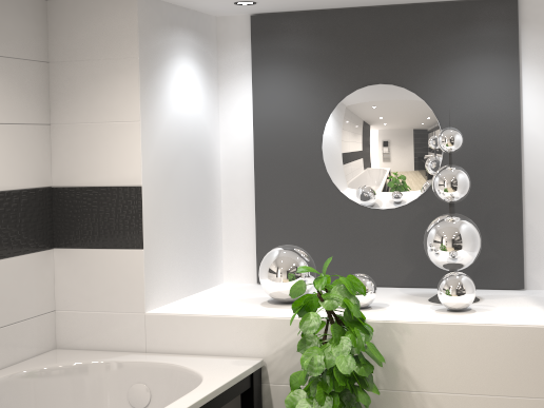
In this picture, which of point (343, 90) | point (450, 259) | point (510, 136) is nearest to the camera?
point (450, 259)

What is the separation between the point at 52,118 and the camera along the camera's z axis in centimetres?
428

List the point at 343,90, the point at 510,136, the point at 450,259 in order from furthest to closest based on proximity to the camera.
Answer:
the point at 343,90
the point at 510,136
the point at 450,259

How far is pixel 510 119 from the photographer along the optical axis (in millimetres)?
4353

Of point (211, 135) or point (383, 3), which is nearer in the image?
point (383, 3)

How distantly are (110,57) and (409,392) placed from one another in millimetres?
1929

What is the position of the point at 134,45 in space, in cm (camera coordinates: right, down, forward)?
(-60, -69, 411)

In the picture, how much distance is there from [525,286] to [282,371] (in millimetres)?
1284

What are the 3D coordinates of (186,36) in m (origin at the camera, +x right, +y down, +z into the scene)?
(-0.42, -0.81, 4.54)

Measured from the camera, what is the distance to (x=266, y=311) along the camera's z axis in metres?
4.10

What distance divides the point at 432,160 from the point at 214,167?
114cm

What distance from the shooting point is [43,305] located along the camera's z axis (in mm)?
4259

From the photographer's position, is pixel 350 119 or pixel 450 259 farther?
pixel 350 119

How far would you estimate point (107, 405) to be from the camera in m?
4.06

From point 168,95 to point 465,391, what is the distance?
6.19ft

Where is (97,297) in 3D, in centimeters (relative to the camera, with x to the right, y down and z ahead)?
(-77, 41, 426)

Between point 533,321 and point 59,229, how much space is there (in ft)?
6.95

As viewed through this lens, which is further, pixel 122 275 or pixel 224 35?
pixel 224 35

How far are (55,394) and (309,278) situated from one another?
1.17 metres

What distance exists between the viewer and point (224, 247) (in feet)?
16.3

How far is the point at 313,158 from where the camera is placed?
4.72 m

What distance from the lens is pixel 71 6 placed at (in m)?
4.21

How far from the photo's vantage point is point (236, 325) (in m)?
4.03
